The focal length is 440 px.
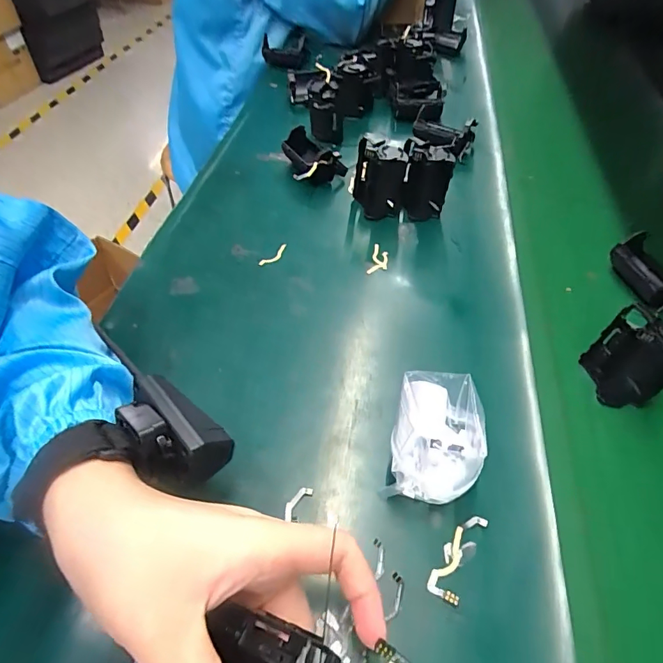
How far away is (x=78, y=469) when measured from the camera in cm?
20.6

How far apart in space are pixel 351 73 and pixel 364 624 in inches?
24.09

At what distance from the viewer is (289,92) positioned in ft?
2.170

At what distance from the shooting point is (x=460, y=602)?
0.810 feet

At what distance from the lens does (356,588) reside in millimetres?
196

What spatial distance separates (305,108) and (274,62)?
0.592ft

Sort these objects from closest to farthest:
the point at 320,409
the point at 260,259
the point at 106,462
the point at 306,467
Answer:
1. the point at 106,462
2. the point at 306,467
3. the point at 320,409
4. the point at 260,259

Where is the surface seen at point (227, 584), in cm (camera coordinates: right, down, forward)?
(-4.2, 10.2, 17.8)

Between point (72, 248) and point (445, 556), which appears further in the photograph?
point (72, 248)

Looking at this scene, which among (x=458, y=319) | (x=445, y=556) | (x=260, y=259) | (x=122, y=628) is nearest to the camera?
(x=122, y=628)

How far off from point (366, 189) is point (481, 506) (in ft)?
1.147

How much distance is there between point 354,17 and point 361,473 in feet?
2.592

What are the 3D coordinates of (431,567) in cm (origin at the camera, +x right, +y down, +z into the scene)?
(5.9, 13.8, 25.9)

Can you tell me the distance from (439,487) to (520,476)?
5.6 cm

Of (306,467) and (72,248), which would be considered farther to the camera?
(72,248)

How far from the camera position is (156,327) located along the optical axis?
0.377m

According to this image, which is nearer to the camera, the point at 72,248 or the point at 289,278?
the point at 72,248

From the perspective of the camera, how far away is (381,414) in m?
0.325

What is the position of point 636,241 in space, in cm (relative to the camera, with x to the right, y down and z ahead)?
(29.5, -8.7, 42.7)

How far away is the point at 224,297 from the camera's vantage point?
1.301 ft

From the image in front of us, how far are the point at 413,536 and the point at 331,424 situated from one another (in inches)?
3.52

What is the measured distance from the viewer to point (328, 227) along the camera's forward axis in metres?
0.471

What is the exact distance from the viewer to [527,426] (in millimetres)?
307
